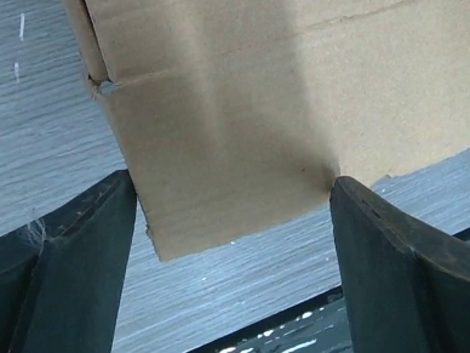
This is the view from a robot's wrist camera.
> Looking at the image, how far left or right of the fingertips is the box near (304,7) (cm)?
right by 2.1
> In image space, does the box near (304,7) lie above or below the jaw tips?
above
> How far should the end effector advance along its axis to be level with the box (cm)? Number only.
2.7
